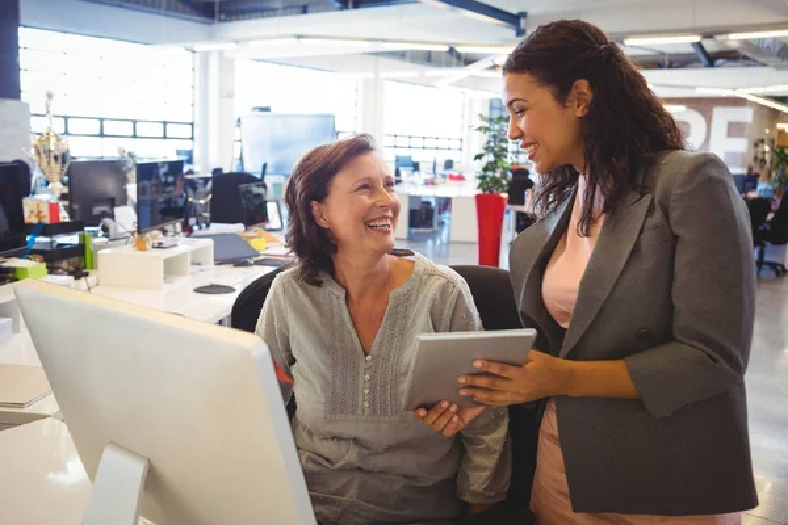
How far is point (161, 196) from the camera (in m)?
3.955
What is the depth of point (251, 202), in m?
5.574
